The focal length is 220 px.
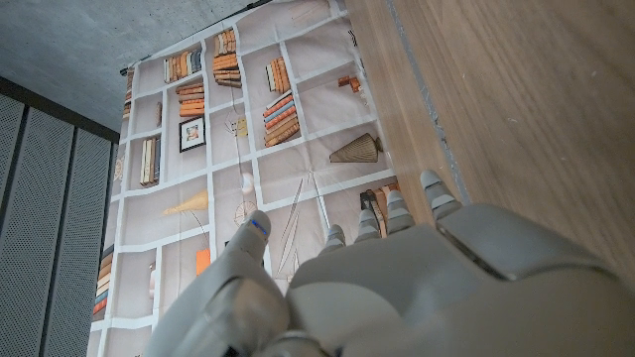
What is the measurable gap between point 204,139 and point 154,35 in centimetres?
66.5

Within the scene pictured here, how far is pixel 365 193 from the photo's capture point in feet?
1.739

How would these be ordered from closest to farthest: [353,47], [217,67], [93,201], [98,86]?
1. [353,47]
2. [217,67]
3. [98,86]
4. [93,201]

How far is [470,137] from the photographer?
8.53 inches

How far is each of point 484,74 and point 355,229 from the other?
377 millimetres

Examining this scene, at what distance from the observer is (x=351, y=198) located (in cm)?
53.3

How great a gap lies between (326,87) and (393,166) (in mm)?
288

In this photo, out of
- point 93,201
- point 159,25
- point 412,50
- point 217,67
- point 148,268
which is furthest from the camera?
point 93,201

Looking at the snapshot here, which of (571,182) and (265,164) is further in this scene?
(265,164)

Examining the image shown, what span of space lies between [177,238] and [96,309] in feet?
0.883

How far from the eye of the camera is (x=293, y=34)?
2.436 feet

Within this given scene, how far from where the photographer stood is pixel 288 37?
745mm

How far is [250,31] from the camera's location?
2.627 ft

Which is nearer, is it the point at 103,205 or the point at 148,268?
the point at 148,268

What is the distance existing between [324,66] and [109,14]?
3.041ft

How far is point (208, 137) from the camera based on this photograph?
68.8 centimetres

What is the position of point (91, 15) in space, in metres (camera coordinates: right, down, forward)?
(-0.879, -0.617, 0.878)

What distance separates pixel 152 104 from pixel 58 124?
87.7 cm

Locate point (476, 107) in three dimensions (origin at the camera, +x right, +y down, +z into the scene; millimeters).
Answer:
(148, -64, 199)

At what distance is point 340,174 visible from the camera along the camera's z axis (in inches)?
21.95

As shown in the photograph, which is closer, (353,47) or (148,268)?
(148,268)

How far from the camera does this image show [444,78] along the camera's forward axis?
24.1 centimetres

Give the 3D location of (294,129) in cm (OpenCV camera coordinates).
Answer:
(-5.3, -14.3, 62.6)
